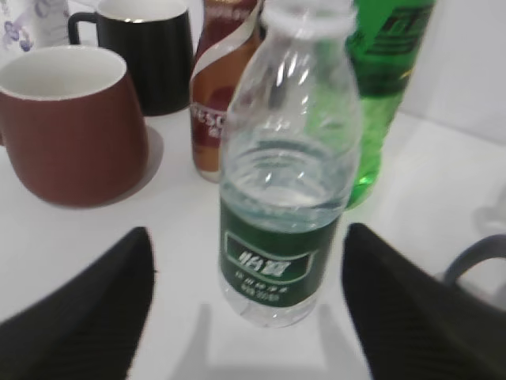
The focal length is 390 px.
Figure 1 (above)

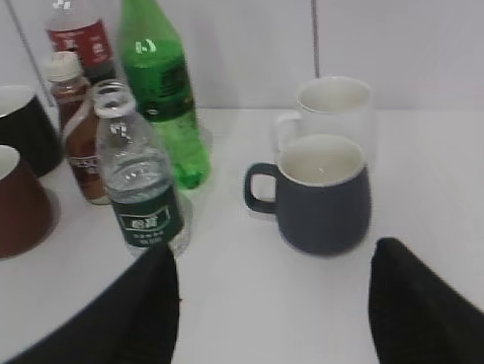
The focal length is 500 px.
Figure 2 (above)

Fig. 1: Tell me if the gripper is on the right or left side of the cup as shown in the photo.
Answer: right
